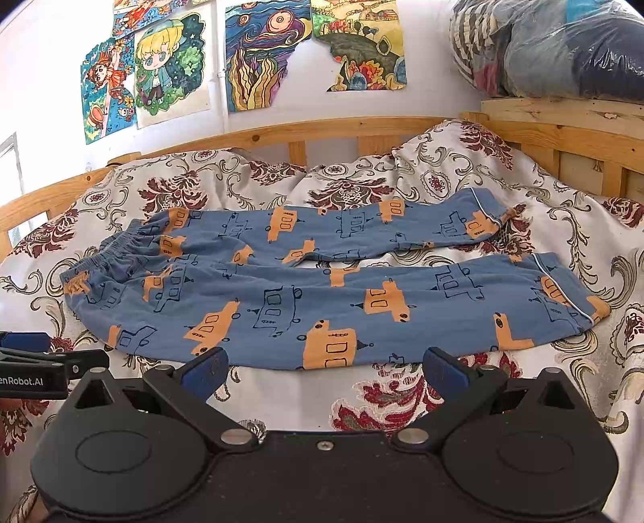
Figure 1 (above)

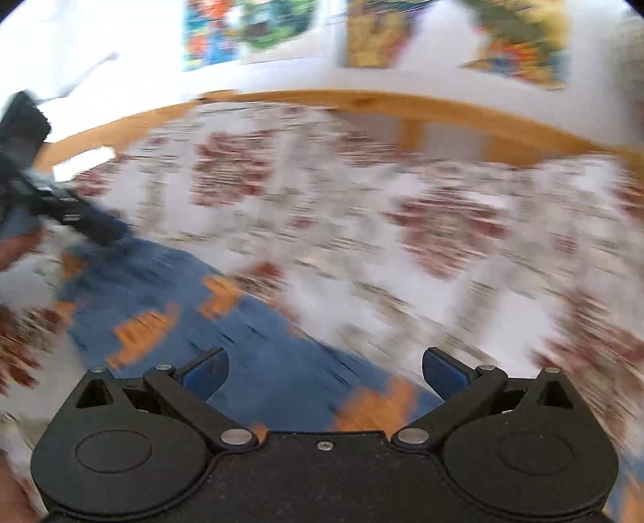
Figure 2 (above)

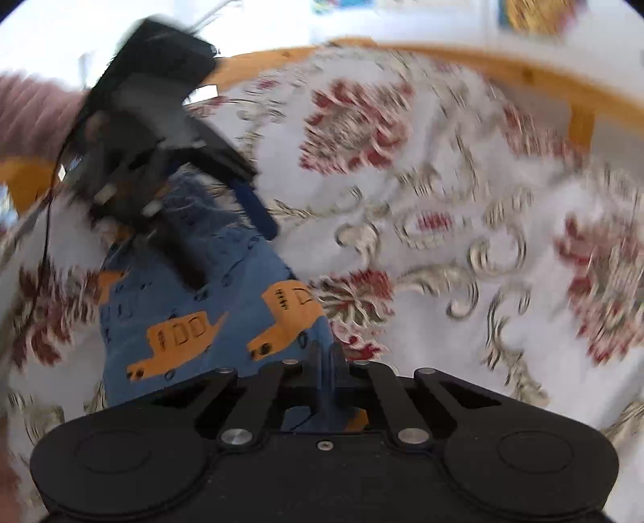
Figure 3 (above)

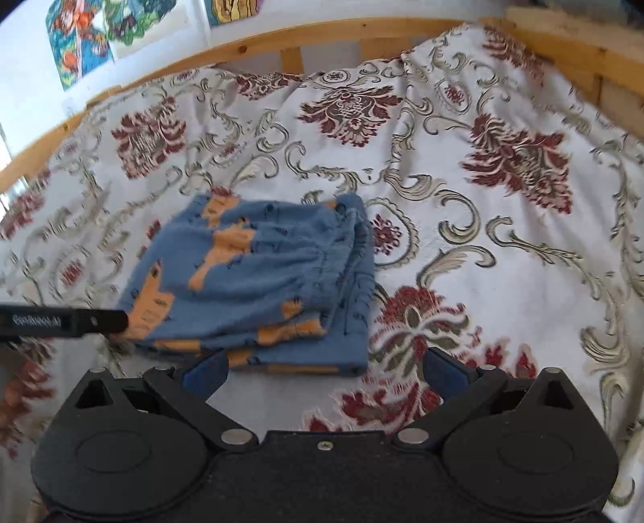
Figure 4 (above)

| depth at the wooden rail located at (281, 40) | 545 mm |
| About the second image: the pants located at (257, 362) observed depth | 229 mm |
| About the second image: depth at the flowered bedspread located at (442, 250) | 359 mm |
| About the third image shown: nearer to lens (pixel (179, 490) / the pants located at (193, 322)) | pixel (179, 490) |
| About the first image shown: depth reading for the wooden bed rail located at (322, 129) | 759 mm |
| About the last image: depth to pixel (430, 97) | 385 mm |
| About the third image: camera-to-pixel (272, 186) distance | 349 mm |
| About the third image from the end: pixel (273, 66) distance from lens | 676 mm |
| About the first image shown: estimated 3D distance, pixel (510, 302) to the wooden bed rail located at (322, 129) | 694 mm |
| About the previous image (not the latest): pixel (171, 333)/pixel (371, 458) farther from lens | pixel (171, 333) |
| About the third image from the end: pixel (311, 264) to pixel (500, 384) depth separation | 306 mm |
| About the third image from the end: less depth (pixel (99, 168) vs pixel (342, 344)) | pixel (342, 344) |
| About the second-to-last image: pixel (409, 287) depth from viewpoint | 256 mm |
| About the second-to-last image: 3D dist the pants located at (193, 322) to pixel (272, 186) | 196 mm |
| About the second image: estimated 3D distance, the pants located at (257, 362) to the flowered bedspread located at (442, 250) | 261 mm |
